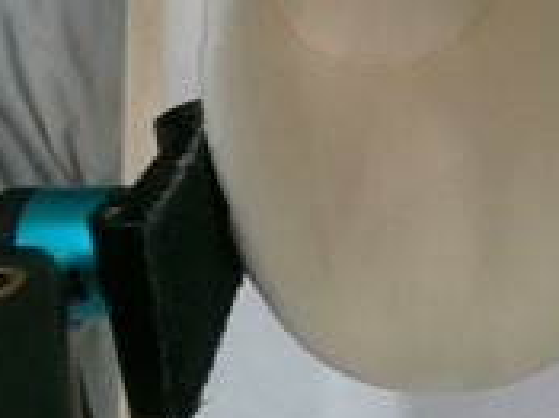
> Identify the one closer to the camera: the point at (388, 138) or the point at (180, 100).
point at (388, 138)
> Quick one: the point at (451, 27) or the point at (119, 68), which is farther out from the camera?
point at (119, 68)
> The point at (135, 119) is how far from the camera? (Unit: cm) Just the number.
25.7
